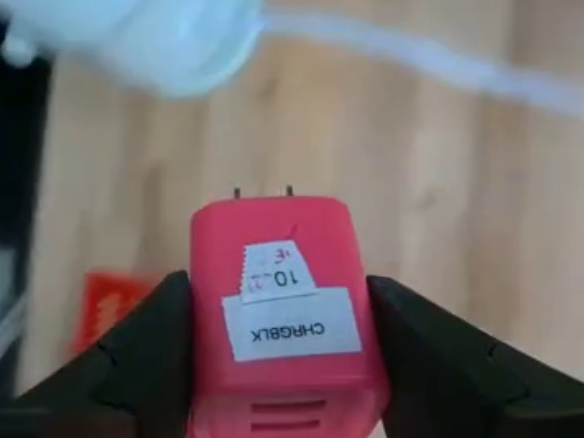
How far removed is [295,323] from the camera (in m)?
0.090

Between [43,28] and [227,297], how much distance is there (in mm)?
208

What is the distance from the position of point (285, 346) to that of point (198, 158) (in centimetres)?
28.3

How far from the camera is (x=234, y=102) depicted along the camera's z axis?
0.352 meters

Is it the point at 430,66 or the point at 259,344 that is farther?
the point at 430,66

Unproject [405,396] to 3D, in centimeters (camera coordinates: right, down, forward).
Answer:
(1.8, 2.9, 8.9)

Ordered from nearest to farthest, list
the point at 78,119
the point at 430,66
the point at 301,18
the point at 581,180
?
the point at 581,180, the point at 430,66, the point at 301,18, the point at 78,119

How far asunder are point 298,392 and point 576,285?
24.7cm

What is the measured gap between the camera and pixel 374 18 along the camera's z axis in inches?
12.85

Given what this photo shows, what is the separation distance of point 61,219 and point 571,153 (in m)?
0.334

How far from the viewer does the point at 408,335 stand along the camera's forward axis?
0.086 meters

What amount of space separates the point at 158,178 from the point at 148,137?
0.031 metres

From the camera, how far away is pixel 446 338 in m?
0.080

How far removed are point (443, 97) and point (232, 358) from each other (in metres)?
0.261

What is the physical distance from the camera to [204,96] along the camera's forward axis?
0.358 meters

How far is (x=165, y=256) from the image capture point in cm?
36.0

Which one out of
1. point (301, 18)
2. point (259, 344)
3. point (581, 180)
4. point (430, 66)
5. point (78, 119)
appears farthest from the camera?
point (78, 119)

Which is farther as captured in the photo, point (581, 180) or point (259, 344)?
point (581, 180)

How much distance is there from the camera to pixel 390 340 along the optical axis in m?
0.093

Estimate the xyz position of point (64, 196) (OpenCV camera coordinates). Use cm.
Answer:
(-17.2, -1.7, 38.9)

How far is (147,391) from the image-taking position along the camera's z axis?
0.063 metres

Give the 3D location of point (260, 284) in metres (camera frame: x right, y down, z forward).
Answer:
(-0.006, 0.011, 0.094)

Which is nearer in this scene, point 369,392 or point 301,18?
point 369,392
